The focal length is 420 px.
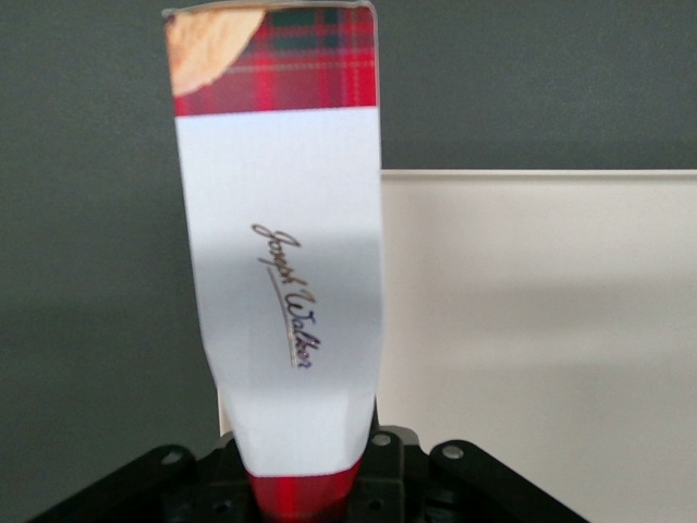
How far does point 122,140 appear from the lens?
10.33 inches

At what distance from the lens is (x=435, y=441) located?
29.8 cm

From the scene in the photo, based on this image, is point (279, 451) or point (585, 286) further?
point (585, 286)

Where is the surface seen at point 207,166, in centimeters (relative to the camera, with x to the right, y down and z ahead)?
(-2.7, -1.9, 7.8)

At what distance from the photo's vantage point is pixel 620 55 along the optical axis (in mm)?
254

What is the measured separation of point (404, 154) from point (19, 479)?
1.169ft

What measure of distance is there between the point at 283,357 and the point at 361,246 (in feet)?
0.093

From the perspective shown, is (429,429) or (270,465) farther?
(429,429)

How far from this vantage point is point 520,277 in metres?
0.277

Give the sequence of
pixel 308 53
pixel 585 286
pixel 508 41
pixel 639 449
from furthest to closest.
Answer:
pixel 639 449
pixel 585 286
pixel 508 41
pixel 308 53

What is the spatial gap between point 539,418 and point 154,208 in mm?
297

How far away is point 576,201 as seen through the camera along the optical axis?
0.880ft

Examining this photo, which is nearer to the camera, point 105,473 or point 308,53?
point 308,53

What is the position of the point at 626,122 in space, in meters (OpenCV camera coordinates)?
(0.171, -0.090, 0.261)

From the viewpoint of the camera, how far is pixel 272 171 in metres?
0.079

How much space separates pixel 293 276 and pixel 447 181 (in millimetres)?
203

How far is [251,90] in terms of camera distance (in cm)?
7.5

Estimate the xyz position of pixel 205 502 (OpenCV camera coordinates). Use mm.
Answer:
(-30, 48, 86)

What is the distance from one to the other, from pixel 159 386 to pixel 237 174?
0.262 m

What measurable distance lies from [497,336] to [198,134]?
9.95 inches

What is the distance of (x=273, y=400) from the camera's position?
90mm

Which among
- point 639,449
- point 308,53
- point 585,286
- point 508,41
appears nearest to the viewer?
point 308,53

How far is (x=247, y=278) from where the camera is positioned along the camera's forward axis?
0.084m
